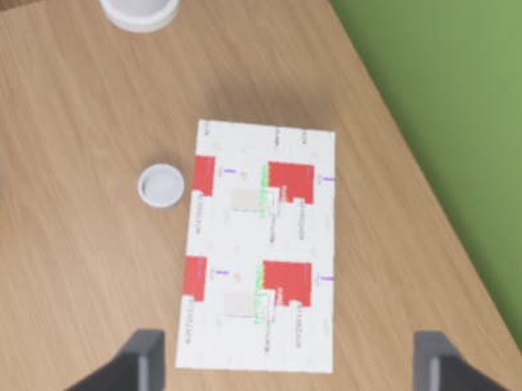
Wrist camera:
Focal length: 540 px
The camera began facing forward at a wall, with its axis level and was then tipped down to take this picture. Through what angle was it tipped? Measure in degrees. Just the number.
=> 74
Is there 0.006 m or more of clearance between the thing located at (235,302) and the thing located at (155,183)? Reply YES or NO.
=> YES
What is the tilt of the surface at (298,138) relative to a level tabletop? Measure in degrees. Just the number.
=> 0
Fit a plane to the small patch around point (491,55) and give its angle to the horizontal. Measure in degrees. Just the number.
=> 90
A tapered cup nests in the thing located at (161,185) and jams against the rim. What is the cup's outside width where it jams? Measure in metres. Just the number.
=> 0.039
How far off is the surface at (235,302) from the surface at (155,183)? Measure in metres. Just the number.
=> 0.169
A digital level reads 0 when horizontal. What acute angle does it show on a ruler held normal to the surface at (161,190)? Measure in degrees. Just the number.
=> 90
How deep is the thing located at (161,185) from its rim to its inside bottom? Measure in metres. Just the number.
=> 0.020
